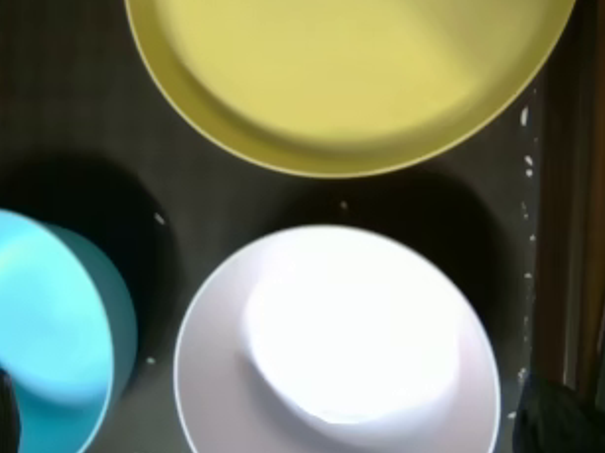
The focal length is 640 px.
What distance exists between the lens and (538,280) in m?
0.262

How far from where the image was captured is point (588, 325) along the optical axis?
26.0 centimetres

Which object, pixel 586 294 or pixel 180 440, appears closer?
pixel 586 294

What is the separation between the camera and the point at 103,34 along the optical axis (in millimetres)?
293

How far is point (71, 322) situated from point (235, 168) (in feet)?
0.365

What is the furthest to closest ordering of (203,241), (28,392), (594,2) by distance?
(28,392) → (203,241) → (594,2)

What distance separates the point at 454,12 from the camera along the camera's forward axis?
0.843 feet

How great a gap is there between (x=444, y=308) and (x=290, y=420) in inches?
3.33

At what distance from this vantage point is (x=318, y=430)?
0.918 ft

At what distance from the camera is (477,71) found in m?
0.256

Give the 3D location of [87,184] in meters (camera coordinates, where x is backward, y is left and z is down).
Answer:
(-0.301, 0.104, -0.021)

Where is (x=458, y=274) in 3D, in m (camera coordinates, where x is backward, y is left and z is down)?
(-0.269, -0.063, 0.019)

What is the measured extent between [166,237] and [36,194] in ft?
0.238

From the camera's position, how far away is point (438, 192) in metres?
0.268

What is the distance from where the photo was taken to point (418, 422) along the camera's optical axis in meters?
0.265

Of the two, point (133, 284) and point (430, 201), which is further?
point (133, 284)

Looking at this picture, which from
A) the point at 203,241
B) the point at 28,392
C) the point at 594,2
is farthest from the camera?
the point at 28,392

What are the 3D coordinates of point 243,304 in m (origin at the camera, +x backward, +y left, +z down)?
(-0.274, 0.026, 0.033)

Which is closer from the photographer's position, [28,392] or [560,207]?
[560,207]

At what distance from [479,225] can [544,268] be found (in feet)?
0.098

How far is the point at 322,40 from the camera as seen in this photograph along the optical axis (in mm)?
270

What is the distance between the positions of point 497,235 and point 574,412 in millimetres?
180

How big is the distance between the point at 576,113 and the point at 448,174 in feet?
0.176
